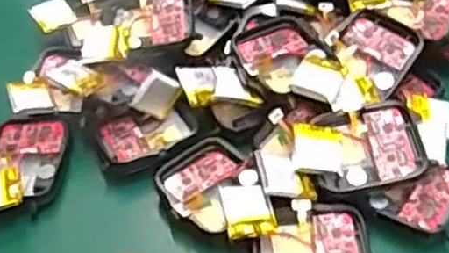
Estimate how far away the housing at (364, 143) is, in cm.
28.1
